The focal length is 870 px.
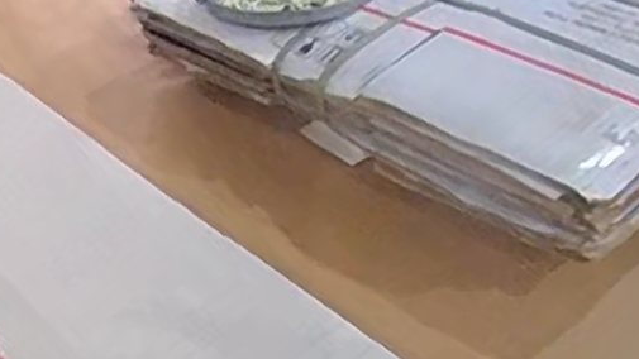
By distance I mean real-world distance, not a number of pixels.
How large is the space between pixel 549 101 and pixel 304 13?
223mm

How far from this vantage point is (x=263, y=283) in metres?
0.634

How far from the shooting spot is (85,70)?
97.5 cm

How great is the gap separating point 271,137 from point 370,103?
180mm

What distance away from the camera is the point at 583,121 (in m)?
0.622

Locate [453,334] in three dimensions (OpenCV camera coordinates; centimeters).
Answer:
(9.0, 10.5, 59.5)

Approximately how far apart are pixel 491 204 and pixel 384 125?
10.3cm

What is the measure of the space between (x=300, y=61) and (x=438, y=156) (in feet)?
0.502

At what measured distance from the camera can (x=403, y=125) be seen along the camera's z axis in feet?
2.181

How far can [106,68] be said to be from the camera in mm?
974

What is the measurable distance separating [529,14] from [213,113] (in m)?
0.322

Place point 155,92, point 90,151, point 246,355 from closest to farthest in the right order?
1. point 246,355
2. point 90,151
3. point 155,92

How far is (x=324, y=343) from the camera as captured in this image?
58.1 centimetres

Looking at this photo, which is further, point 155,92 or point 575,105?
point 155,92

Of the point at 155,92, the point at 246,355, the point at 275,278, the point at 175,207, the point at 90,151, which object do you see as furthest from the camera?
the point at 155,92

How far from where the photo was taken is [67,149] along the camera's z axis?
793 millimetres

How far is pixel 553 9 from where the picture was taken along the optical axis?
0.753 meters

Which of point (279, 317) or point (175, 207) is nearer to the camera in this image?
point (279, 317)

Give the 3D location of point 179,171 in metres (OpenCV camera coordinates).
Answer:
(-0.125, -0.007, 0.768)

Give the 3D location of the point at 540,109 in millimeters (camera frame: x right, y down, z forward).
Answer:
(158, -50, 643)

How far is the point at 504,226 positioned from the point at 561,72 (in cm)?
12.7

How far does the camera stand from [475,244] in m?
0.659

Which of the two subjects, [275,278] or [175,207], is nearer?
[275,278]
